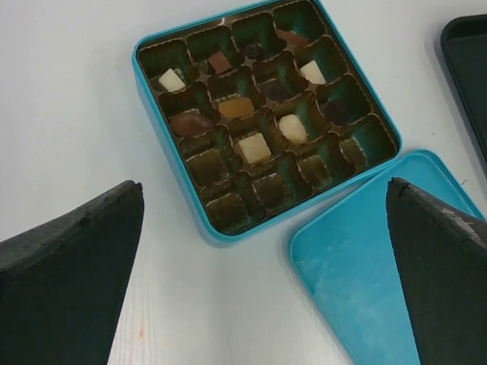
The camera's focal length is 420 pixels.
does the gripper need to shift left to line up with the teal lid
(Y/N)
N
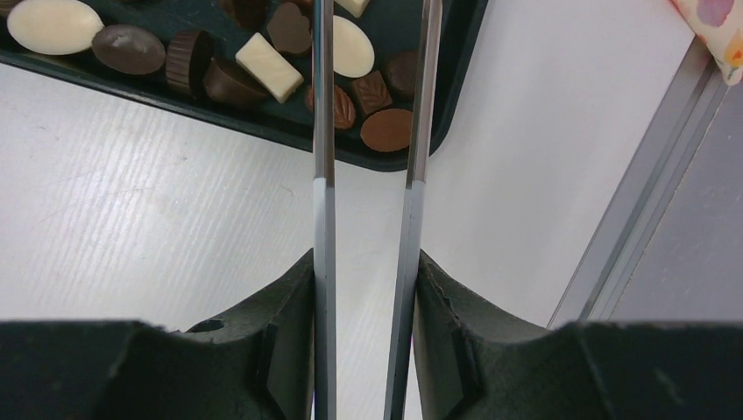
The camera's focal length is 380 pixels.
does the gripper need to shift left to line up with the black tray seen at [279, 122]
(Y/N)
Y
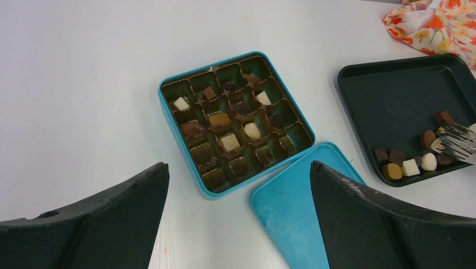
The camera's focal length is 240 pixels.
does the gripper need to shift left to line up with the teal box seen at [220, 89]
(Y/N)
Y
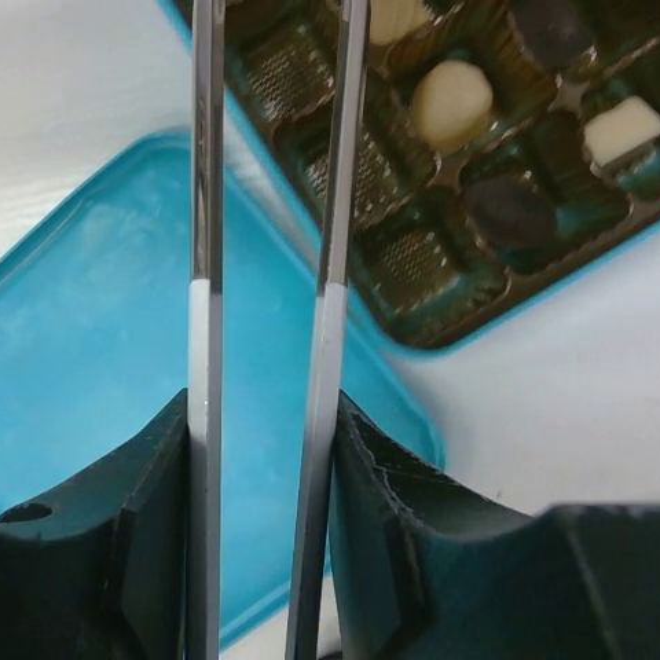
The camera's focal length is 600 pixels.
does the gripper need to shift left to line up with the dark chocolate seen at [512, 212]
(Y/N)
N
